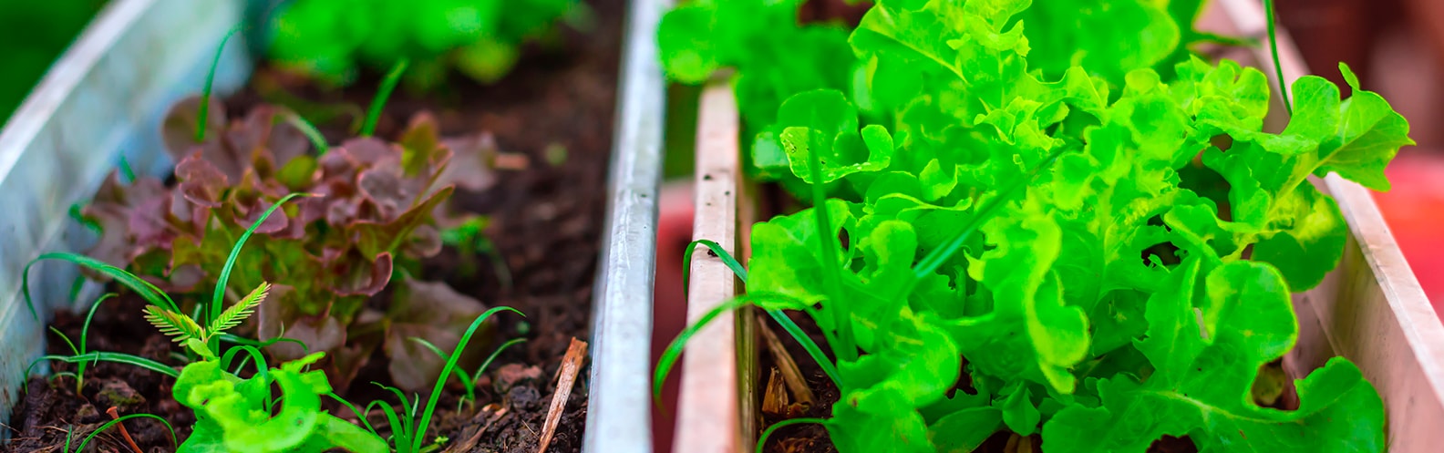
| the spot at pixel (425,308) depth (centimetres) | 65.3 |
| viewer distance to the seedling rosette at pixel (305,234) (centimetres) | 63.0 |
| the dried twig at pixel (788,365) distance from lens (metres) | 0.581 |
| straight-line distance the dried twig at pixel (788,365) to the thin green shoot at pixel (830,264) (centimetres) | 11.1 |
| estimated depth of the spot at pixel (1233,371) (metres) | 0.486 |
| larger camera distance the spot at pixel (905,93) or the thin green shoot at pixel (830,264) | spot at pixel (905,93) |
